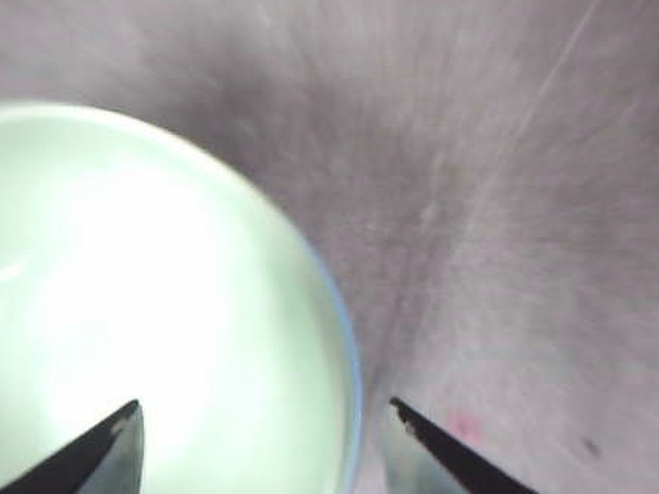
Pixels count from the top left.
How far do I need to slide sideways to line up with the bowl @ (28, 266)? Approximately 7.4 centimeters left.
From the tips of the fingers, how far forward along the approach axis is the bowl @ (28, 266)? Roughly 8.7 centimeters.
